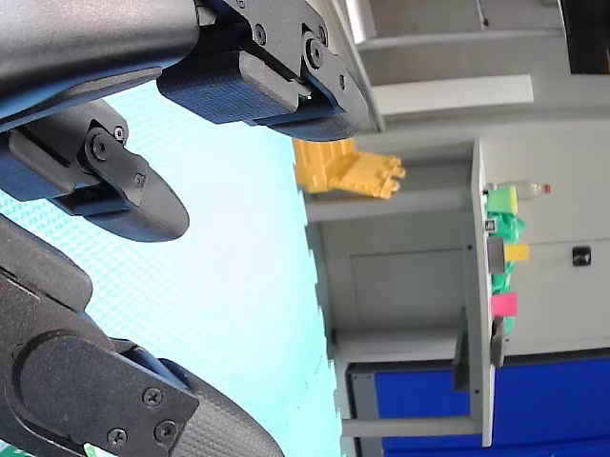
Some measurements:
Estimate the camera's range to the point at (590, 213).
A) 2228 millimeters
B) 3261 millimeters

A) 2228 millimeters

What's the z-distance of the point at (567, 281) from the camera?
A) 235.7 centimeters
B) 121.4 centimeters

A) 235.7 centimeters

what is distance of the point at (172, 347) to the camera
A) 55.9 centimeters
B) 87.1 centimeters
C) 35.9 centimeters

C) 35.9 centimeters

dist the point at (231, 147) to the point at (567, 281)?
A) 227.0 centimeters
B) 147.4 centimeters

A) 227.0 centimeters

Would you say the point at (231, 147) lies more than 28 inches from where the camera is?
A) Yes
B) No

B) No

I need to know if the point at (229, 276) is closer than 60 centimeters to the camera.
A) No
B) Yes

B) Yes

